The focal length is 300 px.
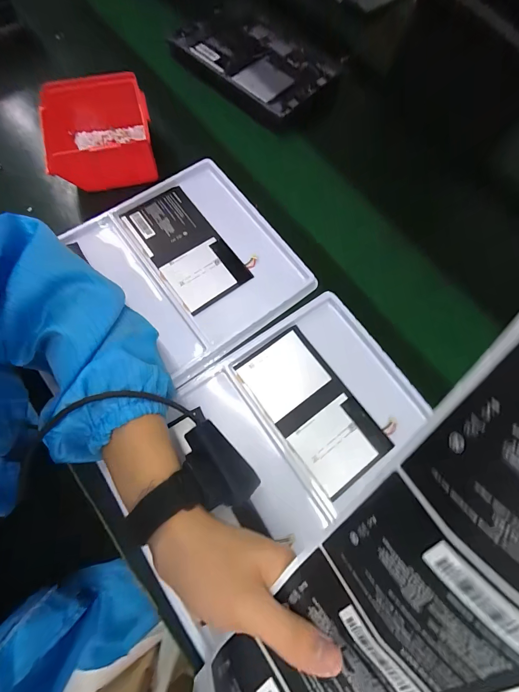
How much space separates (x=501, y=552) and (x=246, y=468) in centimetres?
17.7

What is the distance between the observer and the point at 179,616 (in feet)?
0.903

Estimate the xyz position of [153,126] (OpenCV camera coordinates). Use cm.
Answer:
(-15.7, -32.6, 44.7)

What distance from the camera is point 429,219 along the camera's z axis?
0.691m

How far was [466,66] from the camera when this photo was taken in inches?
18.43

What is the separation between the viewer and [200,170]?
415 millimetres

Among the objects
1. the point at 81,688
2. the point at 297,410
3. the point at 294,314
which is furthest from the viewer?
the point at 81,688

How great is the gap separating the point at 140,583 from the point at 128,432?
6.60 inches

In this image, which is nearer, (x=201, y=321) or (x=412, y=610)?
(x=412, y=610)

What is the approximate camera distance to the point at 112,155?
0.366 m

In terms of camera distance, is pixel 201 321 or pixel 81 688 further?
pixel 81 688

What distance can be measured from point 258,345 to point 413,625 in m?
0.260

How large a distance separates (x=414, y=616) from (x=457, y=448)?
87mm

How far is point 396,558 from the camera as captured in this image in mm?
139

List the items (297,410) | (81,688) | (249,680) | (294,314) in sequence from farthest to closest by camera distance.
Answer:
(81,688), (294,314), (297,410), (249,680)

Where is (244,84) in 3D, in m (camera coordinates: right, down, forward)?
(-0.025, -0.430, 0.496)

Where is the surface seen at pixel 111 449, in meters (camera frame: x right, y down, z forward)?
(-0.115, 0.080, 0.234)

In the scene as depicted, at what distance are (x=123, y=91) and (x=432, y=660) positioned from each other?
23.62 inches

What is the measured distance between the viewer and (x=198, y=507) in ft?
0.705

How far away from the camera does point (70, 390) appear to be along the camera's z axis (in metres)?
0.231

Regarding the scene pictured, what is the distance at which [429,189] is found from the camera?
63.7 centimetres

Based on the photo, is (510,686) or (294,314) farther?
(294,314)

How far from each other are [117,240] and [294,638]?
0.424 meters
